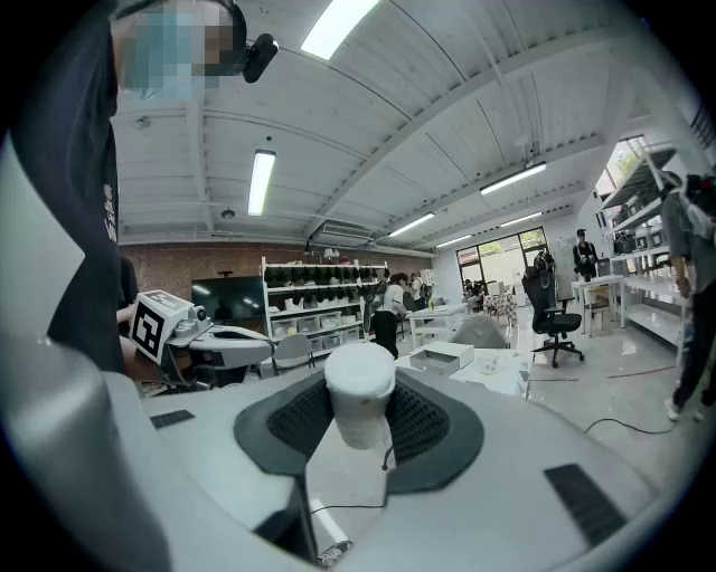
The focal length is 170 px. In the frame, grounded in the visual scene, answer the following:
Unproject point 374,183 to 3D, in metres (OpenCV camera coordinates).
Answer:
(0.229, -1.710, 2.595)

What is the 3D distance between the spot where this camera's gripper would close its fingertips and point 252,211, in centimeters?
280.4

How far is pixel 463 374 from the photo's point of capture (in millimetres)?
674

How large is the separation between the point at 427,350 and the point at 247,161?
9.065 ft

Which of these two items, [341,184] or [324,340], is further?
[324,340]

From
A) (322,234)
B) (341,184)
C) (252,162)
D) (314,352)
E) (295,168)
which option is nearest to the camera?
(252,162)

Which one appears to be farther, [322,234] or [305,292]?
[322,234]

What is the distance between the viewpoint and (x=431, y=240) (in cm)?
503.8

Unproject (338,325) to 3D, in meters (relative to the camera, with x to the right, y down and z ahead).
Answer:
(-0.450, 0.827, 3.372)

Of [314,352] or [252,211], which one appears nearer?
[252,211]

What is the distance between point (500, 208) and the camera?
141.34 inches

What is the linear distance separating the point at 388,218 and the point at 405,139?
2.436m

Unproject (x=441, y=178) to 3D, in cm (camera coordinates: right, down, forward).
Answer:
(141.5, -187.9, 251.4)

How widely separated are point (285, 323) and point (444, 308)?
8.256 ft

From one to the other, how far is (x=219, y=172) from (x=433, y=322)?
3.699 metres

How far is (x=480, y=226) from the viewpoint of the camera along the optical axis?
426.5cm

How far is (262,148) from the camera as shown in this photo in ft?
4.923

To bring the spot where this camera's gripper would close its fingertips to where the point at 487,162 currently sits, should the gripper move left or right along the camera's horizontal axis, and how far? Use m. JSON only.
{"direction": "right", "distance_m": 2.077}

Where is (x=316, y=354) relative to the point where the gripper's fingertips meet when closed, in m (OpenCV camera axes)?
(-0.847, 1.286, 2.953)

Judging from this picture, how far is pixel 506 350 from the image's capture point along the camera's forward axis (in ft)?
2.495

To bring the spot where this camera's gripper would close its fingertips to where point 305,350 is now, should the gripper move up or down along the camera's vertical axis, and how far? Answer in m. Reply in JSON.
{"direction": "down", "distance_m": 0.749}

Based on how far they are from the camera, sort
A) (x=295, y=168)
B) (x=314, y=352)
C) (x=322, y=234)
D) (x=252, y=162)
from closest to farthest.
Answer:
(x=252, y=162), (x=295, y=168), (x=314, y=352), (x=322, y=234)

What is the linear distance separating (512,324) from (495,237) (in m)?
2.981

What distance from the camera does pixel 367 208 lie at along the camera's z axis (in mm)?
3379

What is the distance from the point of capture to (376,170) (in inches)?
78.40

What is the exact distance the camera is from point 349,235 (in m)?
3.784

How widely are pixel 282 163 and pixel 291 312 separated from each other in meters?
2.394
